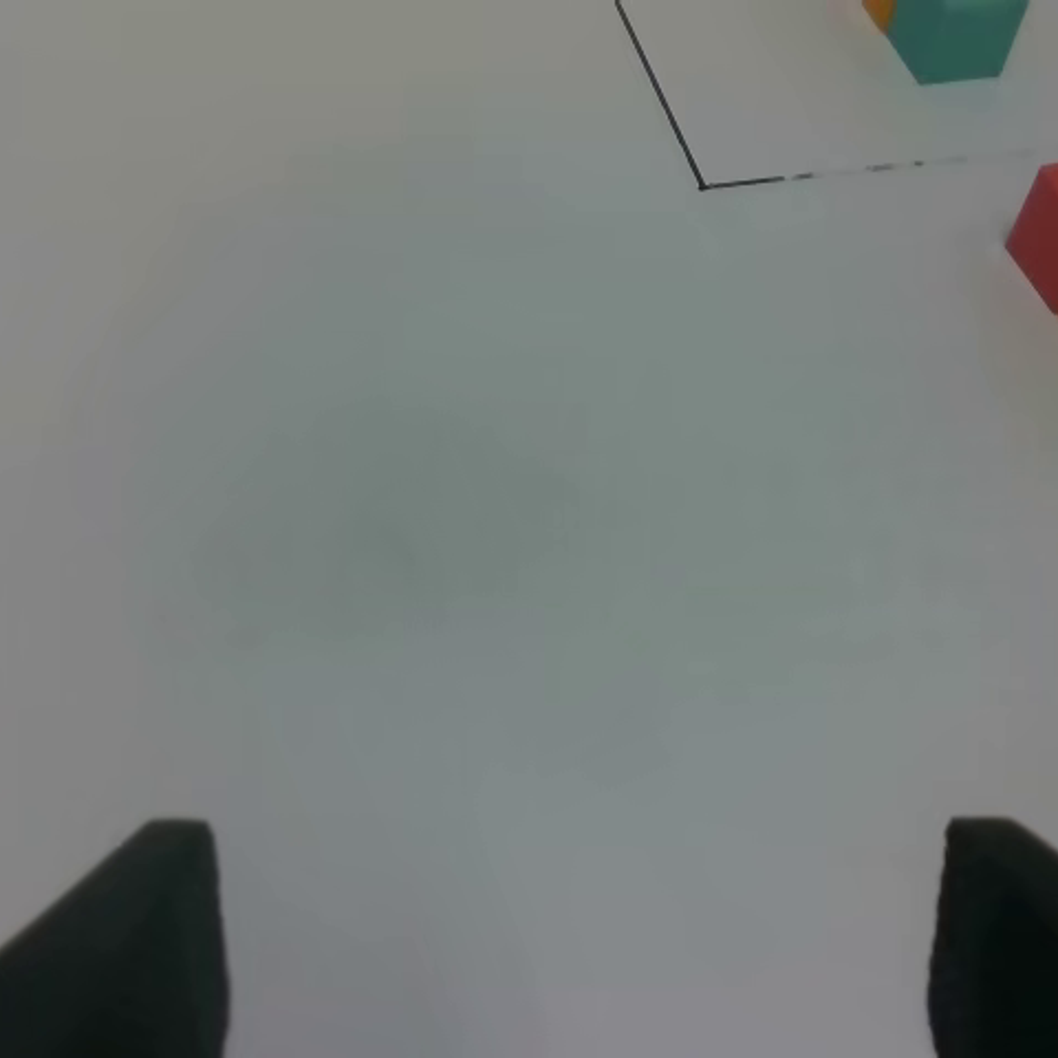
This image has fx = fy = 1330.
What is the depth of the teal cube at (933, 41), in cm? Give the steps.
Physical span: about 5.1 cm
Opposite edges: (891, 41), (1012, 41)
Span in the image = 1012 - 891 = 121 px
Depth = focal length * physical span / span in the image = 1330 * 5.1 / 121 = 56.1 cm
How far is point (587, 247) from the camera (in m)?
0.506
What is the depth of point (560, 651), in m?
0.398
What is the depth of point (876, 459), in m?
0.451
